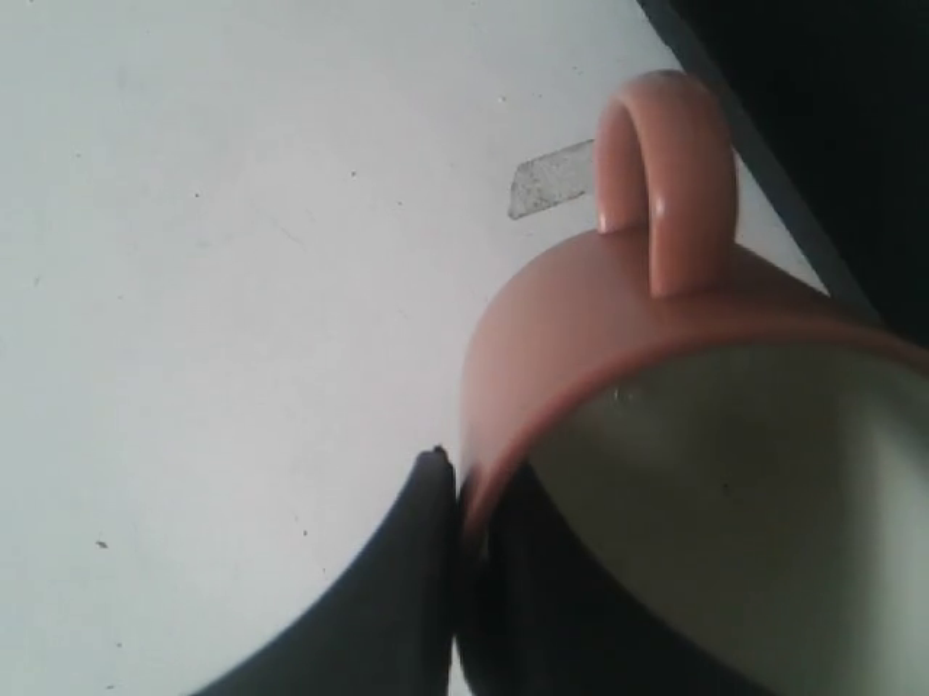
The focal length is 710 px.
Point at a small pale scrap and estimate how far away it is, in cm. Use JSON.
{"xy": [556, 177], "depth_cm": 29.0}
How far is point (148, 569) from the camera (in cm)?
28.1
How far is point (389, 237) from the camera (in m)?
0.292
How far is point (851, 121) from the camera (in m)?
0.266
